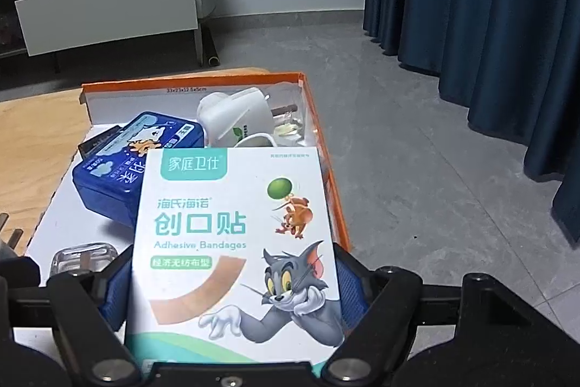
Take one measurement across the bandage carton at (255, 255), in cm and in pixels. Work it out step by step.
Real size ≈ 6.4 cm
Edge pixels: (134, 246), (337, 262)
Apparent size = √((337 − 134)² + (262 − 246)²) = 204 px
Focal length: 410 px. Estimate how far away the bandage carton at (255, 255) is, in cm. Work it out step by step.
Depth = focal length × real size / apparent size = 410 × 6.4 / 204 = 12.9 cm
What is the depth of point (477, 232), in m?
0.76
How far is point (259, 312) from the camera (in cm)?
11.0
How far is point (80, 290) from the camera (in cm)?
8.6
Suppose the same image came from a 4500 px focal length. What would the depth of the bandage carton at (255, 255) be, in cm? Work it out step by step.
Depth = focal length × real size / apparent size = 4500 × 6.4 / 204 = 141.2 cm
